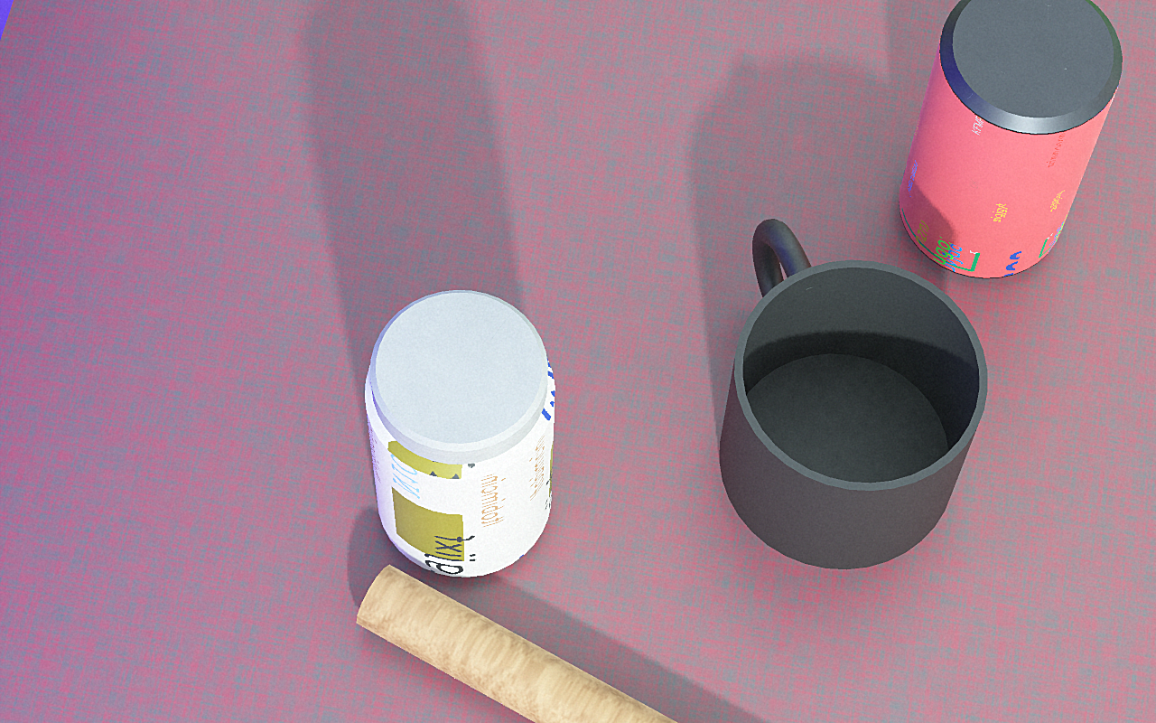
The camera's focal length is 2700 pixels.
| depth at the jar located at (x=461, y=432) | 902 millimeters. |
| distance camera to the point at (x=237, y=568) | 1007 millimeters. |
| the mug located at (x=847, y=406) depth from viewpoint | 1036 millimeters. |
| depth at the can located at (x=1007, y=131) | 960 millimeters. |
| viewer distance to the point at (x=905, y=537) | 997 millimeters. |
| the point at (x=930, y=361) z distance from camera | 1014 millimeters. |
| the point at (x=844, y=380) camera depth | 1041 millimeters. |
